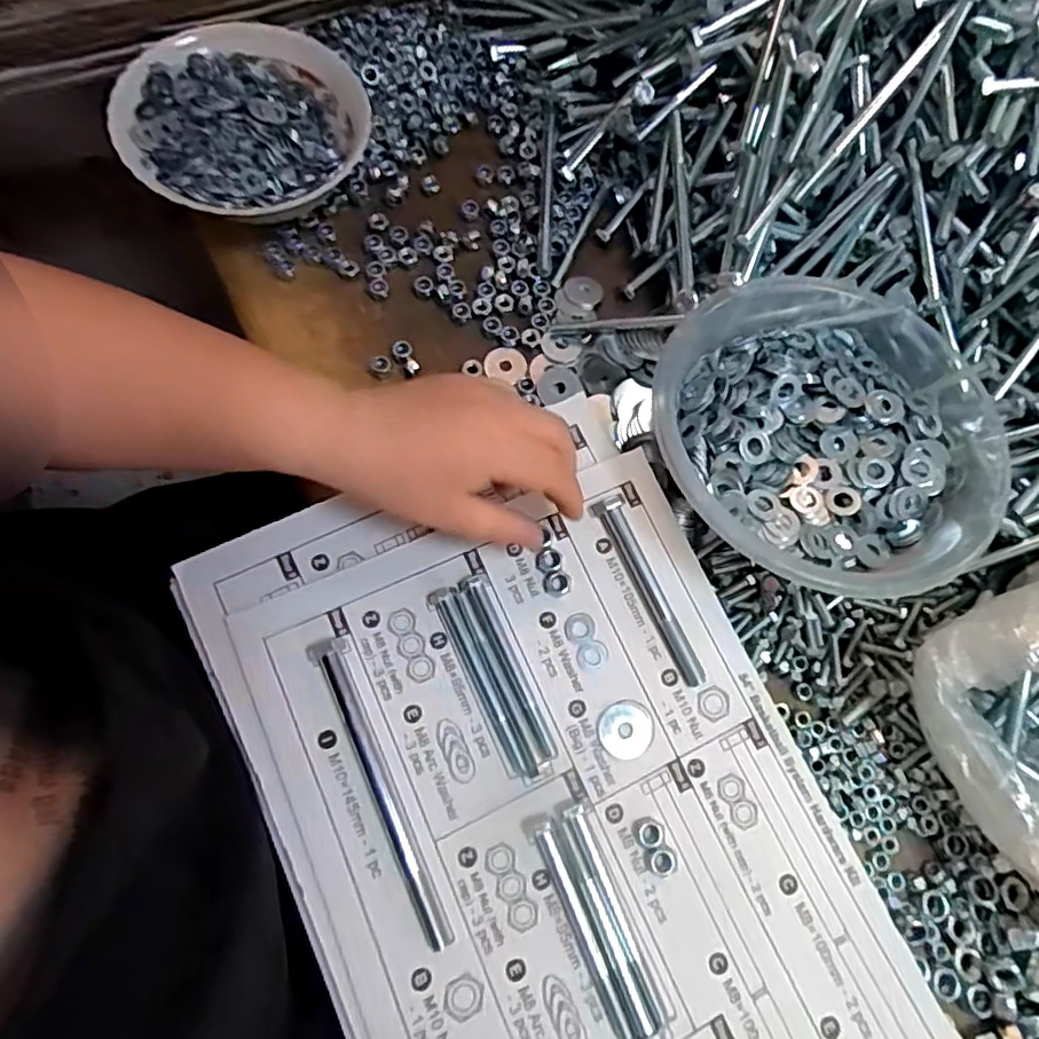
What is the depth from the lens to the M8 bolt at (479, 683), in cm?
34.4
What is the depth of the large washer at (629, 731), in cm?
34.8
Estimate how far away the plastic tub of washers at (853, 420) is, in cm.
38.7
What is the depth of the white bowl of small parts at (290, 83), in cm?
43.9
